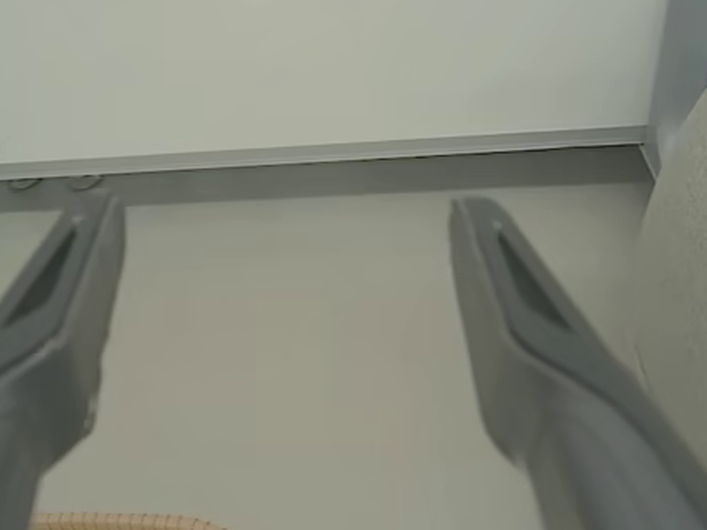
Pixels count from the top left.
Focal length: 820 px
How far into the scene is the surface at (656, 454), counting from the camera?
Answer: 7.8 cm
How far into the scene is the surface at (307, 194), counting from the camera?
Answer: 84.4 cm
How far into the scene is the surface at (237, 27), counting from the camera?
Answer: 68.6 cm
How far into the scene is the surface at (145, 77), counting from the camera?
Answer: 71.9 cm
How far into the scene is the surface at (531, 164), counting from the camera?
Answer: 85.3 cm
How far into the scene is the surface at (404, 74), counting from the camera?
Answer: 72.1 cm
